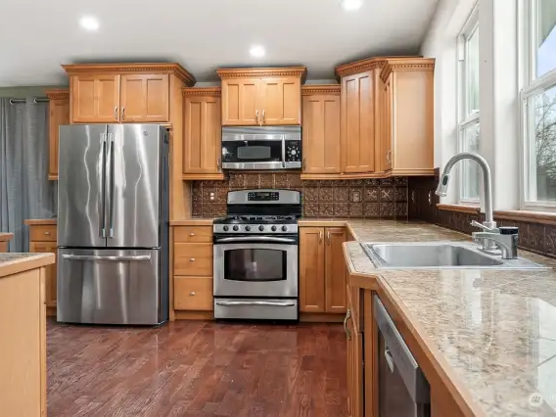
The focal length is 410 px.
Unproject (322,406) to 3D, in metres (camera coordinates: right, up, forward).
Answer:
(0.23, -1.02, 2.11)

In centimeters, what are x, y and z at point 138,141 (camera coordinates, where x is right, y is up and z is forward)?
(-119, 57, 355)

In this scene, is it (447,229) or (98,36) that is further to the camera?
(98,36)

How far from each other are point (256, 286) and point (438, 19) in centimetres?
253

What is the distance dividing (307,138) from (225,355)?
84.9 inches

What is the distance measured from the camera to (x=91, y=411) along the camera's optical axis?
6.90 ft

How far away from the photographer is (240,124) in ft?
12.8

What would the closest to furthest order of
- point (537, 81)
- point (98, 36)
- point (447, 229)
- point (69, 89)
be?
1. point (537, 81)
2. point (447, 229)
3. point (98, 36)
4. point (69, 89)

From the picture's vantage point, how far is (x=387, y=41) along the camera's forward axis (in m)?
3.39

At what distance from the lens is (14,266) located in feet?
4.58

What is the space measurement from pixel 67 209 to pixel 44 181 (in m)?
1.15

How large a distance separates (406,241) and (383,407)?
100 centimetres

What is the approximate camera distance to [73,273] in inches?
143

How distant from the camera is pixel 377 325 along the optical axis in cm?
116

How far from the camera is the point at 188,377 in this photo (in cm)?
250

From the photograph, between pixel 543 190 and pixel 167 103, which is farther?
pixel 167 103

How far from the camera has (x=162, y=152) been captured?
3.65 metres

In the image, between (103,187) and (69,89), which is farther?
(69,89)

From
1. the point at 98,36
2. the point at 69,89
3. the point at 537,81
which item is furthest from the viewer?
the point at 69,89

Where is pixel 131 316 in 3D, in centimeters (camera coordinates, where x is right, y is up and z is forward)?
(-126, -93, 357)

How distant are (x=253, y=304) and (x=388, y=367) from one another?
8.92 feet

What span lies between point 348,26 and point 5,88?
12.8ft

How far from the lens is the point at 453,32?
2815 millimetres
